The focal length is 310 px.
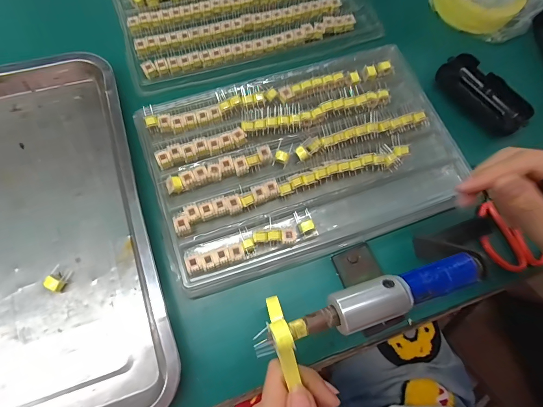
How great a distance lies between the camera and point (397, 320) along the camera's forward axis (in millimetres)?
311

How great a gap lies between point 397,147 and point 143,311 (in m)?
0.304

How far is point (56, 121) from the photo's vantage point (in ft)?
1.112

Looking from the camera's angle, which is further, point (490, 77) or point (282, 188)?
point (490, 77)

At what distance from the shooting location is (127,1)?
406mm

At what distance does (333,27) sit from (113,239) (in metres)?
0.370

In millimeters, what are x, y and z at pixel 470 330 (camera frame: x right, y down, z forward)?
(368, 237, 615)

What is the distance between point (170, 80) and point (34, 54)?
18.53 inches

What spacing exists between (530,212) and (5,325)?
43.6cm

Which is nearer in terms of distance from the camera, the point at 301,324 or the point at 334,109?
the point at 301,324

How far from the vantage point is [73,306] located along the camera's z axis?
0.279 m

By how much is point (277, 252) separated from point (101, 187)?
0.198 metres

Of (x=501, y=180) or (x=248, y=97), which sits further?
(x=248, y=97)

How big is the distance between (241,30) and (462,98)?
28.8cm

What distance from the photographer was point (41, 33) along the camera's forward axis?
61.2 centimetres

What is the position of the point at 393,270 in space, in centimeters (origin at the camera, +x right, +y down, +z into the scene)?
(14.2, 8.0, 38.3)

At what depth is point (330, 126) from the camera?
354 millimetres

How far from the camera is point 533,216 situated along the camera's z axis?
0.230 metres

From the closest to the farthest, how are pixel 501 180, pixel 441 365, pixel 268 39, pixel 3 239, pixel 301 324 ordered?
pixel 301 324, pixel 501 180, pixel 3 239, pixel 268 39, pixel 441 365

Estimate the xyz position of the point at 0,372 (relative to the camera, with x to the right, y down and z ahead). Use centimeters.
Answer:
(-23.8, 14.8, 25.8)

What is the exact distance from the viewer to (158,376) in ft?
0.860

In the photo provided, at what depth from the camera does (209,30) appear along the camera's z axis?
1.251ft

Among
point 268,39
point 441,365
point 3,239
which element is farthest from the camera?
point 441,365
